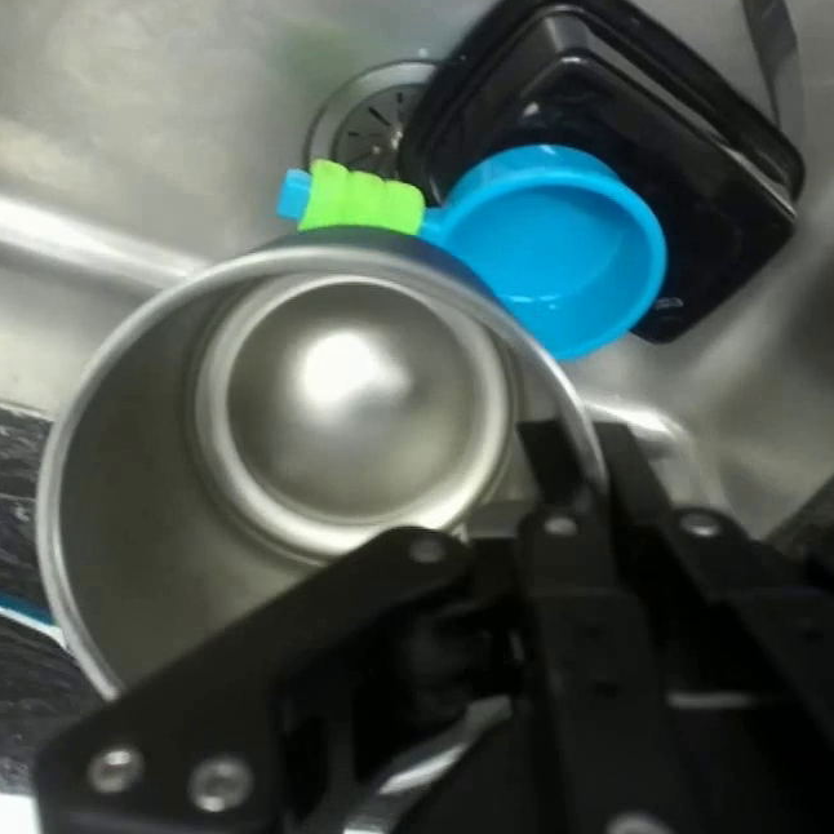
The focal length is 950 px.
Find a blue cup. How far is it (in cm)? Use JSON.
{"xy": [553, 253], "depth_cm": 50.7}
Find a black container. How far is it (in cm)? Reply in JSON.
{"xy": [682, 150], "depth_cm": 48.1}
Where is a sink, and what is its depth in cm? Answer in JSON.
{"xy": [75, 87], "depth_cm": 46.7}
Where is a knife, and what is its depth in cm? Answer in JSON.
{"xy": [766, 27], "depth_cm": 47.8}
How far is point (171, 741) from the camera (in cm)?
8.7
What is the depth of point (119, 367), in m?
0.17
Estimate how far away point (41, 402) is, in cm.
48.9
